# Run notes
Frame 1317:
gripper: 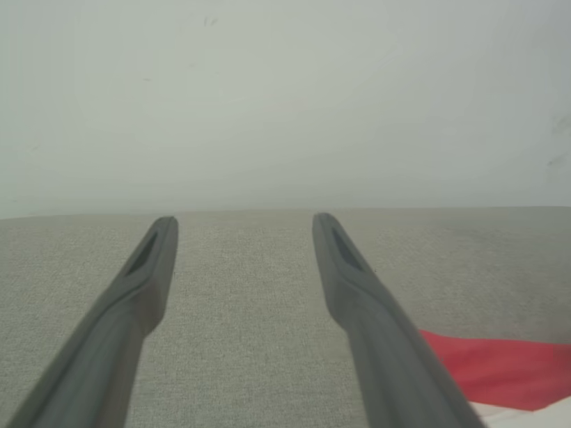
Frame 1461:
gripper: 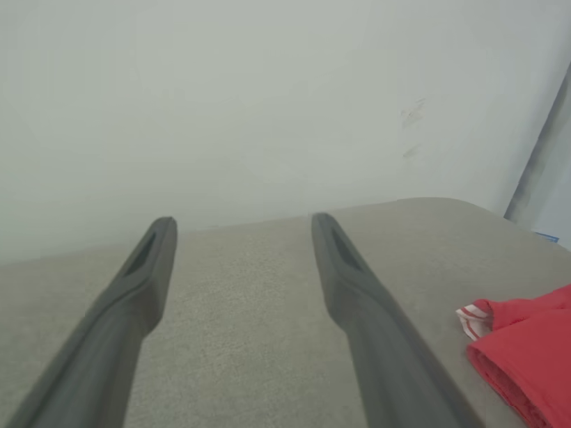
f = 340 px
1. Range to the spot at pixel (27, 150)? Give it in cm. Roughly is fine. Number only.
46
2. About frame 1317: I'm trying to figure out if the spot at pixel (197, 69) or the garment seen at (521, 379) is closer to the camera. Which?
garment seen at (521, 379)
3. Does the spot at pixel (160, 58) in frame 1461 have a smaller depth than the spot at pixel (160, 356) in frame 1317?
no
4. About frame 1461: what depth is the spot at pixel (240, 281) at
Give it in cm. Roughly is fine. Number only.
36
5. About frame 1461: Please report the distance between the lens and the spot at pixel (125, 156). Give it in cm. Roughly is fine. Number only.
52
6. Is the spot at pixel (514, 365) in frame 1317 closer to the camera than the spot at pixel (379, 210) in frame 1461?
yes
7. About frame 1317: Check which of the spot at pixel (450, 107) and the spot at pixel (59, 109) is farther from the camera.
spot at pixel (450, 107)
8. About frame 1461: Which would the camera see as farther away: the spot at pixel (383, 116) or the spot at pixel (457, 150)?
spot at pixel (457, 150)
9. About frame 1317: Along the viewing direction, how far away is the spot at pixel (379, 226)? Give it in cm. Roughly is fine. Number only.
49
